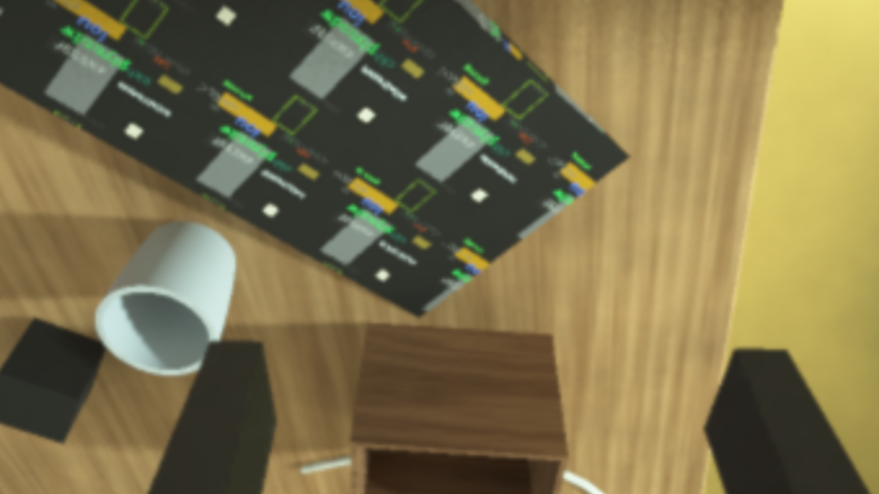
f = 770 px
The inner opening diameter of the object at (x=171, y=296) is 43 mm.
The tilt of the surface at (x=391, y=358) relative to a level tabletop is 90 deg.
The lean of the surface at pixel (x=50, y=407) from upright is 89 deg.
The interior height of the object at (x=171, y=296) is 42 mm.
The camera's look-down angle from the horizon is 53 deg.
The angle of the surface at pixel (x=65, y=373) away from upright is 0 deg.
